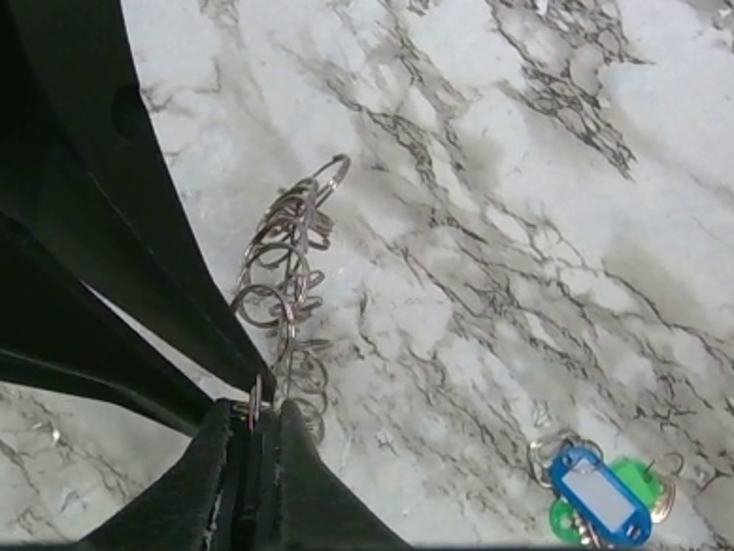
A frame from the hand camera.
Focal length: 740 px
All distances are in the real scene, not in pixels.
Distance (point 512,144, point 716,63):
4.1 inches
distance between point 121,331 and point 300,334:
7.8 inches
point 340,180–point 382,244 distance:
1.4 inches
point 340,180 observed depth:
13.4 inches
depth of point 300,334:
12.8 inches
